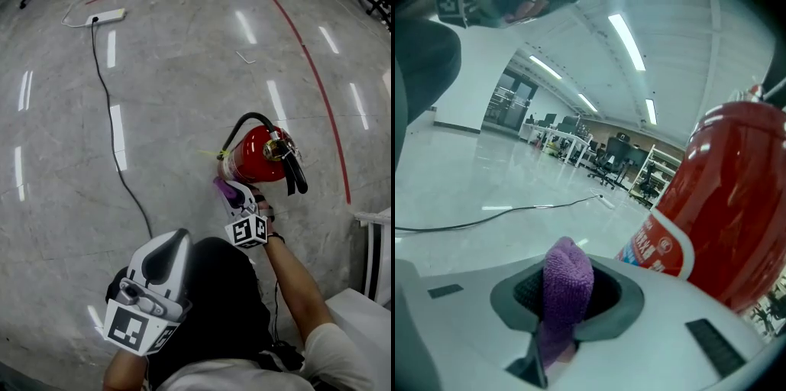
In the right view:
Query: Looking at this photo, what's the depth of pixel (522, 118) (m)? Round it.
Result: Roughly 3.89 meters.
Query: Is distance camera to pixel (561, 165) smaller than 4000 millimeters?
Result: Yes
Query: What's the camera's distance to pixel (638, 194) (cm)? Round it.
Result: Close to 366 centimeters.
